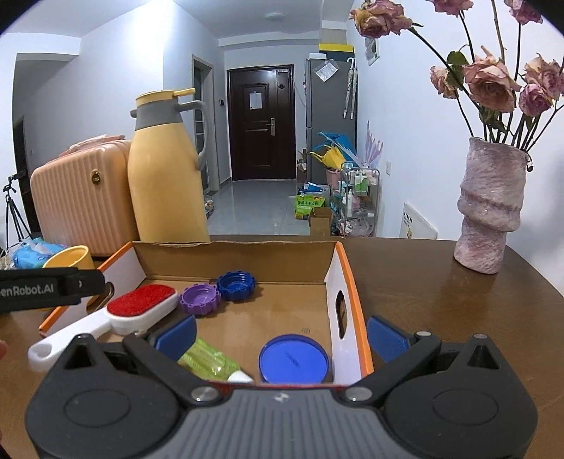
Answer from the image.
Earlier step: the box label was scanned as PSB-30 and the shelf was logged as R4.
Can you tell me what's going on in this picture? A gripper is held over a brown table with an open box of small household items on it, alongside a yellow jug, a pink case and a vase of flowers, with a hallway and a dark door behind.
How far is the pink vase located at (488, 208) from me, looking through this camera? Report lengths in cm. Round it. Leave out the unit. 33
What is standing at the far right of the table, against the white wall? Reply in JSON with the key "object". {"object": "vase of flowers"}
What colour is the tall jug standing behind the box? Yellow and grey
Tell me the distance from the viewpoint to the brown table located at (423, 293). Report lengths in cm. Round it. Leave out the unit. 35
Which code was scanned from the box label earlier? The box label was scanned as PSB-30.
Please report the distance between the lens and the spot at (278, 158). Report lengths in cm. Round it. Leave out the unit. 429
